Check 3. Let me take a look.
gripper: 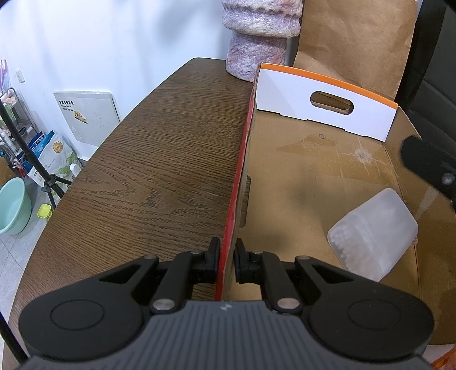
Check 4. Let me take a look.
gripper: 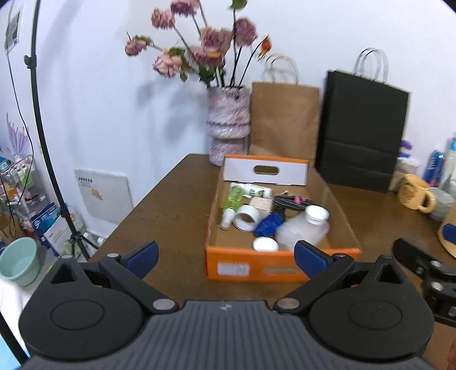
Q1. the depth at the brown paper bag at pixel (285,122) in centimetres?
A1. About 59.8 cm

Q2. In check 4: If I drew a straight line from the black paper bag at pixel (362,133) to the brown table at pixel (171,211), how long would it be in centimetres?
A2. About 55.4 cm

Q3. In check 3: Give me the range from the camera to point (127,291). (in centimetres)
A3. About 5.8 cm

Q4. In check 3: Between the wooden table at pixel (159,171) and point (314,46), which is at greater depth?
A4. Point (314,46)

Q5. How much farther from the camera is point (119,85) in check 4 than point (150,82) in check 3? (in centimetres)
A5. 17.6 cm

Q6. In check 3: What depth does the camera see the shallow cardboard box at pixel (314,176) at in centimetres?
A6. About 23.0 cm

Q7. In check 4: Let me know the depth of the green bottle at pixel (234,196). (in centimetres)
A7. About 46.3 cm

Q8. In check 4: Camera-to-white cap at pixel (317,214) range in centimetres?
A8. About 36.2 cm

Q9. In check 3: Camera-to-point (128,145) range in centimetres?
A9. About 25.2 cm

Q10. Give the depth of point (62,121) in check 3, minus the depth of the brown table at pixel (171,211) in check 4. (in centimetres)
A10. 35.7 cm

